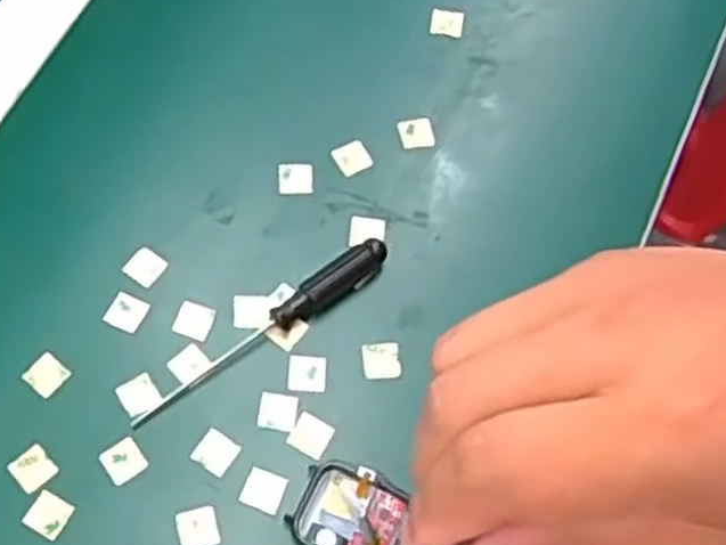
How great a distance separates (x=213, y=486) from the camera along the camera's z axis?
363mm

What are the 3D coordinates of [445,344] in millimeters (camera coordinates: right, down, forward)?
(21, 20, 245)

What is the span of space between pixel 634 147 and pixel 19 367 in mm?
306

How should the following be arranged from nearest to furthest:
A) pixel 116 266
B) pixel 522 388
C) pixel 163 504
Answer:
pixel 522 388, pixel 163 504, pixel 116 266

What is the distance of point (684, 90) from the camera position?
473mm

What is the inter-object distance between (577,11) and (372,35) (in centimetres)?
10.8

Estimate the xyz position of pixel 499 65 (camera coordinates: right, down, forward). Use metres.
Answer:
(0.066, -0.103, 0.472)

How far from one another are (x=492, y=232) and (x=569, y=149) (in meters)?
0.060

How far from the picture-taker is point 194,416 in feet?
1.225

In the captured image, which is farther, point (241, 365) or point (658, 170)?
point (658, 170)

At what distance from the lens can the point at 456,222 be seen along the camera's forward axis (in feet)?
1.409

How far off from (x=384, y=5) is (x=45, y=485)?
29.2 cm

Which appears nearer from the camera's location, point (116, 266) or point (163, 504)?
point (163, 504)

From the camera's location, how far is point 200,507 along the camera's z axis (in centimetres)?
35.8

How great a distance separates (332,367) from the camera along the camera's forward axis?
391 millimetres

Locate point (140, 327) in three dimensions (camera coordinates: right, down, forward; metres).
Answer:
(-0.099, 0.024, 0.389)

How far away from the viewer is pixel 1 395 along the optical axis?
0.370m

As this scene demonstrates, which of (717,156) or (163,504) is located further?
(717,156)

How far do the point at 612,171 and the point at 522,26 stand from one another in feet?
0.300

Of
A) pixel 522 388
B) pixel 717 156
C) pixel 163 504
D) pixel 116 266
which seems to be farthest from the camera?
pixel 717 156

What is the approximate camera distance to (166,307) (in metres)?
0.395

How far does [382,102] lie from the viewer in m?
0.452

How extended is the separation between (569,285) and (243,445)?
0.184 metres
